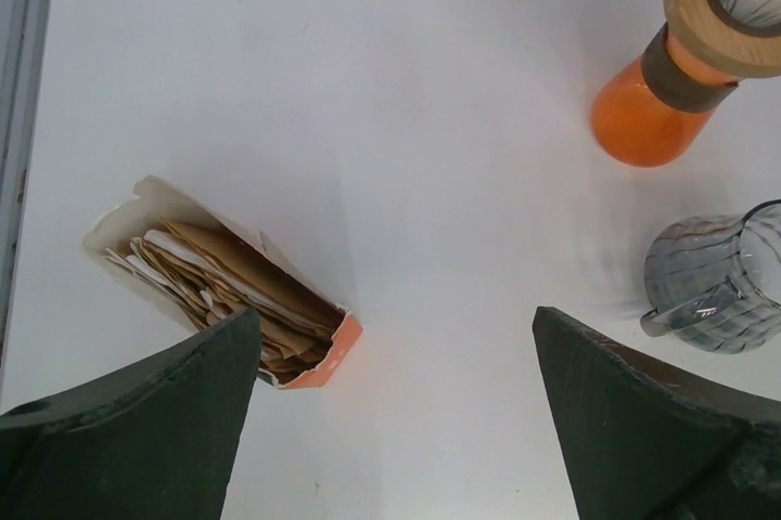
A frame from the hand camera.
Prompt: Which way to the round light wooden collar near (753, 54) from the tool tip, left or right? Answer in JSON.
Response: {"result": "right"}

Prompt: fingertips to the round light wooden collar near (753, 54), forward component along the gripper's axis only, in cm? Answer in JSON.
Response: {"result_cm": 18.6}

